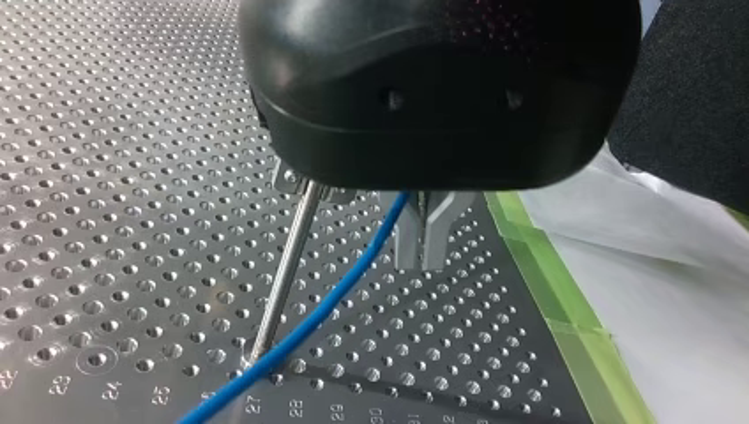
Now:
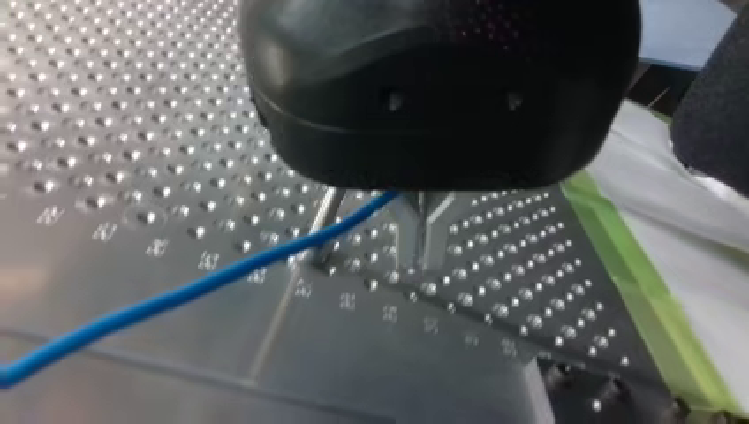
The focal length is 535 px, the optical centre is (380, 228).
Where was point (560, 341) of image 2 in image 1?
[497, 404]
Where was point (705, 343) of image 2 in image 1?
[633, 373]
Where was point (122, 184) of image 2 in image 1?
[71, 326]
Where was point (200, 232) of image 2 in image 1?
[150, 363]
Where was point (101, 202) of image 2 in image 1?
[52, 352]
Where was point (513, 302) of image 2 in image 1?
[452, 371]
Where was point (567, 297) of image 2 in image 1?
[503, 353]
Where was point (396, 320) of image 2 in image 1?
[343, 418]
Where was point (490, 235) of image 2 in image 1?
[430, 299]
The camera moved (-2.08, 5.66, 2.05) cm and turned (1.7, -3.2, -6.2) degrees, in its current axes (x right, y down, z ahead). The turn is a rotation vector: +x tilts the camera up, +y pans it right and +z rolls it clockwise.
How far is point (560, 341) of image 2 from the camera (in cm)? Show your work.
Match in image 1: (497, 404)
Lens distortion: small
With the camera's turn undone = (497, 404) rotated by (-1.7, 3.2, 6.2) degrees = (509, 438)
Disparity in y = 438 − 341 = 97 px
Pixels from centre = 438 − 228 = 210 px
Depth = (focal length × move down − pixels from centre × move ahead) / disparity = (535 × 5.66 − 210 × 2.05) / 97 = (3028.1 − 430.5) / 97 = 2597.6 / 97 = 26.8 cm
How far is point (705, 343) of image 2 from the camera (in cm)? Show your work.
Match in image 1: (633, 373)
Lens distortion: small
With the camera's turn undone = (633, 373) rotated by (-1.7, 3.2, 6.2) degrees = (654, 424)
Disparity in y = 424 − 343 = 81 px
Pixels from centre = 424 − 228 = 196 px
Depth = (focal length × move down − pixels from centre × move ahead) / disparity = (535 × 5.66 − 196 × 2.05) / 81 = (3028.1 − 401.8) / 81 = 2626.3 / 81 = 32.4 cm
